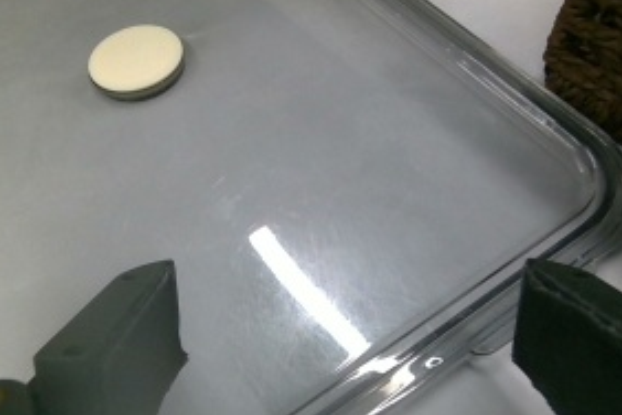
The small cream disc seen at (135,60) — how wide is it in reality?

36mm

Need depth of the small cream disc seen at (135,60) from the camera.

175mm

